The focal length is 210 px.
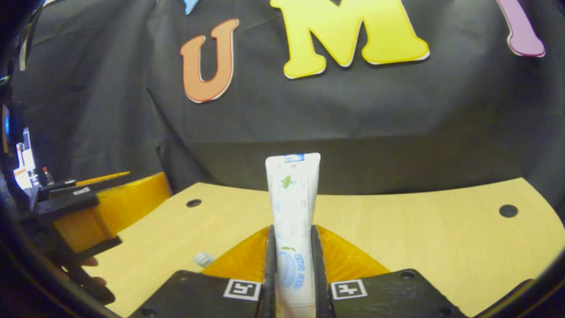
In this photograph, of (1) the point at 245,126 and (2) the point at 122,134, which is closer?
(1) the point at 245,126

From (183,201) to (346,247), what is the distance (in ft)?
1.944

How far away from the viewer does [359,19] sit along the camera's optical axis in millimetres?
332

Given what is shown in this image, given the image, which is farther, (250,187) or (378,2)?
(250,187)

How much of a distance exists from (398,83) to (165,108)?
2.686 ft

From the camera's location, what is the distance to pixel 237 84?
534 mm

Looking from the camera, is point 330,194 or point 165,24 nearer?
point 330,194

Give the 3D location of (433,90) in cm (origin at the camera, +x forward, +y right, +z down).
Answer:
(30.5, 30.2, -14.7)

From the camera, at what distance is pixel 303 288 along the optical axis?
10.7 centimetres

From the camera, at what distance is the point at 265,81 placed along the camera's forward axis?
0.495 meters

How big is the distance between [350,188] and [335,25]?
43.9cm

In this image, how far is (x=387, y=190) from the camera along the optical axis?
428 millimetres

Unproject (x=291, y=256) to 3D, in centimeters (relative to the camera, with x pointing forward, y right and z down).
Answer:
(11.8, 0.4, 7.1)

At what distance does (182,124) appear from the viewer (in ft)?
2.254

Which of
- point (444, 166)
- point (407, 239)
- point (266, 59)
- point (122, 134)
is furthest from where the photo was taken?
point (122, 134)

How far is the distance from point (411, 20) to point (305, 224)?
1.565ft

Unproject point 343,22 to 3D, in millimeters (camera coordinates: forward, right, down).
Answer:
(353, 134, -351)

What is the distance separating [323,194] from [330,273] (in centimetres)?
42.9

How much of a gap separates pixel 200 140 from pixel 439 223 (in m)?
0.700

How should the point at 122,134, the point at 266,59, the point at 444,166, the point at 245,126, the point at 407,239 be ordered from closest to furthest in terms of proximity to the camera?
the point at 407,239 < the point at 444,166 < the point at 266,59 < the point at 245,126 < the point at 122,134

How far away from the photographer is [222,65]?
543 millimetres

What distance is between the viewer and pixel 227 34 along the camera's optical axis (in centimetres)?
50.7

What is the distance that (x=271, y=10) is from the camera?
42.8 centimetres
